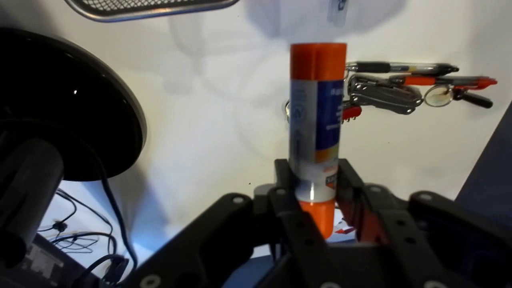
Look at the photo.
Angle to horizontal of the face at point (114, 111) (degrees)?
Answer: 2 degrees
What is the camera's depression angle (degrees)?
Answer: 45 degrees
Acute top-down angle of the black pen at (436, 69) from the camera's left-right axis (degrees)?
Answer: 6 degrees
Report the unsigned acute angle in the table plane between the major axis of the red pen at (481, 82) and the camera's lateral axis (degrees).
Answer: 6 degrees
